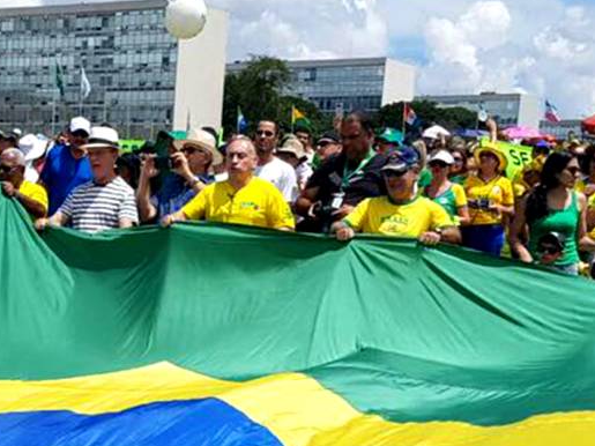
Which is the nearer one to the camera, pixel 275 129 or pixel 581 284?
pixel 581 284

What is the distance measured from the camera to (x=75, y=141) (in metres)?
8.00

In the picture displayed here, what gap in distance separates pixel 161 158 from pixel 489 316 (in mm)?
3497

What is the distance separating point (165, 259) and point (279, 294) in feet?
2.47

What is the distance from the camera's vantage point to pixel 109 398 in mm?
5402

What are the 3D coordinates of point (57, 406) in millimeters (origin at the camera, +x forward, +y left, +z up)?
(5351, 1223, -933)

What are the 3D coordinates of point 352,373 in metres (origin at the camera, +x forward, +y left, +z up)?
(5.28, -0.28, -0.76)

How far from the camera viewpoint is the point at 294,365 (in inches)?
217

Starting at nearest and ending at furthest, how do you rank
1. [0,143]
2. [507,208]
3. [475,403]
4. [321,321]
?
[475,403], [321,321], [507,208], [0,143]

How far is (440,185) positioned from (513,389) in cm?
264

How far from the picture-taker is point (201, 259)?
609 centimetres

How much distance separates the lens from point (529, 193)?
663 centimetres

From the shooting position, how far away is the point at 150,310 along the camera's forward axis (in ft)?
20.0

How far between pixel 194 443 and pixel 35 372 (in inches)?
64.7

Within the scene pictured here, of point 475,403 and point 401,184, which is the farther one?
point 401,184

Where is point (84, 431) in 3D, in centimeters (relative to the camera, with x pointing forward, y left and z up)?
(483, 98, -96)

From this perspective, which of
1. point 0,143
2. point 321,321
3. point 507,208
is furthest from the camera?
point 0,143

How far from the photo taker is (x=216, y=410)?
4.88 metres

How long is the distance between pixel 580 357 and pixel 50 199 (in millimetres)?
4599

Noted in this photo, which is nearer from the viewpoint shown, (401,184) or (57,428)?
(57,428)

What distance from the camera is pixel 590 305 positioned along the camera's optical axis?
526 centimetres

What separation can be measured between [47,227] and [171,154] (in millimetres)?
1079

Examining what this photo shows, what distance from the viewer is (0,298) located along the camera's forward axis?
6.32 metres
